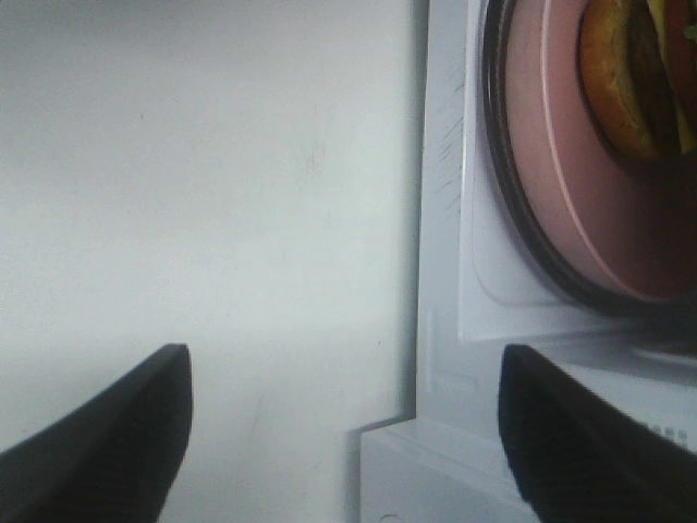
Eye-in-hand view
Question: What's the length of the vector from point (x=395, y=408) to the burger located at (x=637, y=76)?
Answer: ~206 mm

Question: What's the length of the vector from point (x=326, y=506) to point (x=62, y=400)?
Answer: ~134 mm

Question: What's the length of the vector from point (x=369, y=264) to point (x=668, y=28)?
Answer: ~176 mm

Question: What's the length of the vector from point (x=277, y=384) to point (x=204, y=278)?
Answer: ~61 mm

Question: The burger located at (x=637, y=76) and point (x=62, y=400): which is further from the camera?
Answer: the burger located at (x=637, y=76)

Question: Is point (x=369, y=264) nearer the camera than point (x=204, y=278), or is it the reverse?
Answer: point (x=204, y=278)

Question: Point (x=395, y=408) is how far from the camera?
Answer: ~292 mm

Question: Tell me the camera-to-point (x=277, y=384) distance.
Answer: ~253 mm

